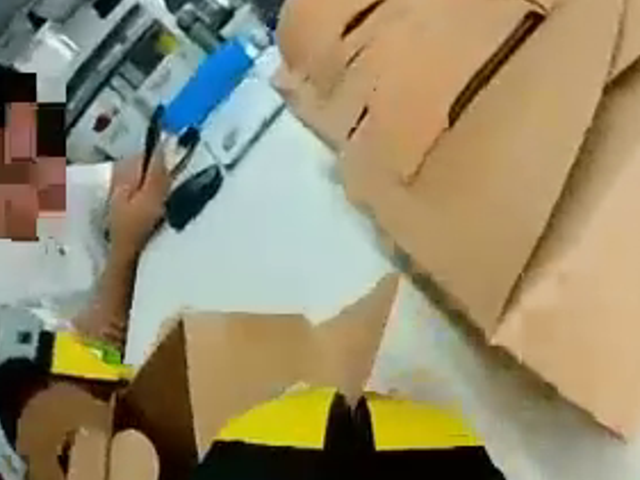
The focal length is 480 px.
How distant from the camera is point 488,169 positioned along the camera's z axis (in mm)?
84

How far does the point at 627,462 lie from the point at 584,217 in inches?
3.53

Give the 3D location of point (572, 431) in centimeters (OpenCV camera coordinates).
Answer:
(7.3, 6.0, 12.1)

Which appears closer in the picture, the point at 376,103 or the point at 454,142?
the point at 454,142

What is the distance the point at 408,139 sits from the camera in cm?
11.2

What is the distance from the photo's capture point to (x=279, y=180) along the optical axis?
428 mm

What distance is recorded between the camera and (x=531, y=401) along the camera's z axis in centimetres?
13.8

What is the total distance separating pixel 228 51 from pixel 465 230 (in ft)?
3.571

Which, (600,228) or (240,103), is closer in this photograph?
(600,228)

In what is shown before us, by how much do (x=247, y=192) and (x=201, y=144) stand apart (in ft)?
1.395

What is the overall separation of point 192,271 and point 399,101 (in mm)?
375

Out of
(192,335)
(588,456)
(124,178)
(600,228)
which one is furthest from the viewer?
(124,178)

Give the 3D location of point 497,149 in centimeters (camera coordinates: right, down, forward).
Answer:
(3.3, -1.6, 8.4)

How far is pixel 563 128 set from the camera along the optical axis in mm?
71

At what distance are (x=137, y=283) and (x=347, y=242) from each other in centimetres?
41.7

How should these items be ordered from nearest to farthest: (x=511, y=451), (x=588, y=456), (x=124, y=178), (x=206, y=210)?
(x=588, y=456) < (x=511, y=451) < (x=206, y=210) < (x=124, y=178)

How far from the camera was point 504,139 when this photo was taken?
8.4cm

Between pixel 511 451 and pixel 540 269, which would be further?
pixel 511 451

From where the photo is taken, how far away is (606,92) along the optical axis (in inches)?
2.70

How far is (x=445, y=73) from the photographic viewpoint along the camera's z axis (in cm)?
10.7

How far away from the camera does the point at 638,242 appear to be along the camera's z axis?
0.061 m

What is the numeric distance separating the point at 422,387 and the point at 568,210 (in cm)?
12.8

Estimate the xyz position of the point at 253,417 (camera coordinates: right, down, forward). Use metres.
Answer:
(-0.015, 0.040, 0.101)
